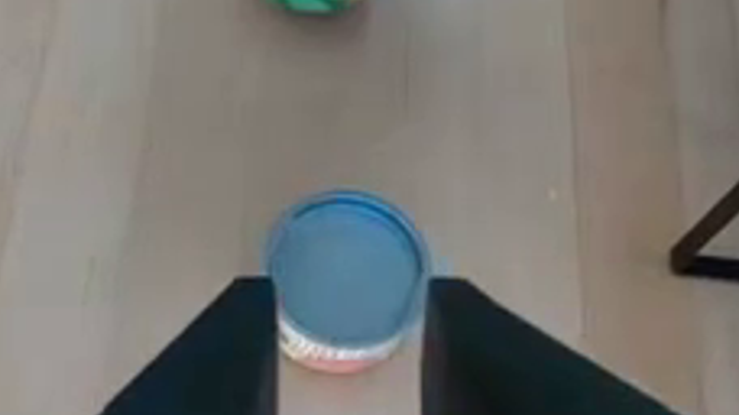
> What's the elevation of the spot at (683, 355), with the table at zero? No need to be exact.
0 millimeters.
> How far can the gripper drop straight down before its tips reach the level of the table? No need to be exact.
290 millimeters.
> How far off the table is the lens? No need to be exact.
394 millimeters.
